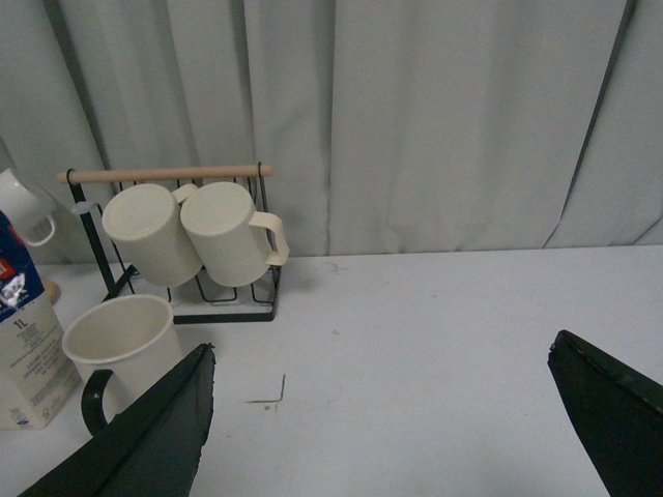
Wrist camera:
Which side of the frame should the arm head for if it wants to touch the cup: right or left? left
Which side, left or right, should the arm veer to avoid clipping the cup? right
